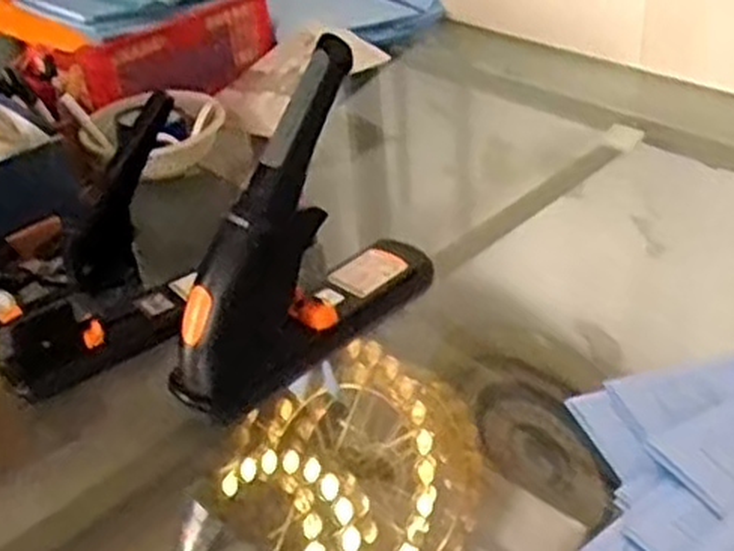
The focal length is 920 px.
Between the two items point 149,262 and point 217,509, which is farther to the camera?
point 217,509

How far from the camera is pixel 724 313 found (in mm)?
1809

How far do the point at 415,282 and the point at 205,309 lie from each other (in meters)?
0.273

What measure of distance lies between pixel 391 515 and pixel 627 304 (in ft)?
2.162

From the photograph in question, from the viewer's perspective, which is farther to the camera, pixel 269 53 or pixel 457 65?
pixel 457 65

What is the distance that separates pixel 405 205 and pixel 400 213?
3.3cm

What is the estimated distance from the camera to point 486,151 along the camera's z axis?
6.286ft

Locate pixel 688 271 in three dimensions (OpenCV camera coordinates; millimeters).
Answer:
(631, -7, 1786)

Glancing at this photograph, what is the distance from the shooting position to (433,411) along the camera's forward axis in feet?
5.541

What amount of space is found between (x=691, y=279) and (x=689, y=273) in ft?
0.045

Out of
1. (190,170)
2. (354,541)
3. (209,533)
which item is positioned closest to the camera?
(190,170)

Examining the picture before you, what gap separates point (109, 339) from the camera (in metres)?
1.033

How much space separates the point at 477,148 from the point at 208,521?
3.013 feet

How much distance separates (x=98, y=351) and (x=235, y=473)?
0.756 metres

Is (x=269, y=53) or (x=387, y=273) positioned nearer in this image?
(x=387, y=273)

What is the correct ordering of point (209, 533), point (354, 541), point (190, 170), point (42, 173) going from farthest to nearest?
point (209, 533), point (354, 541), point (190, 170), point (42, 173)

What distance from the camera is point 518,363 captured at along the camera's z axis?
7.160ft

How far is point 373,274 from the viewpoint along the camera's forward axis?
105.9cm

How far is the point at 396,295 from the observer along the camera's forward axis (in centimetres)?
104.4

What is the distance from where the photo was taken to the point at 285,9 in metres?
1.659

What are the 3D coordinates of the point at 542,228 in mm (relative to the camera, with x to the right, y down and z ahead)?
(355, -96, 1851)

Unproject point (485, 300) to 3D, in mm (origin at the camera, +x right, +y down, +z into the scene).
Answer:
(267, 56, 2073)

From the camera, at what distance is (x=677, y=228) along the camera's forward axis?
1.722m
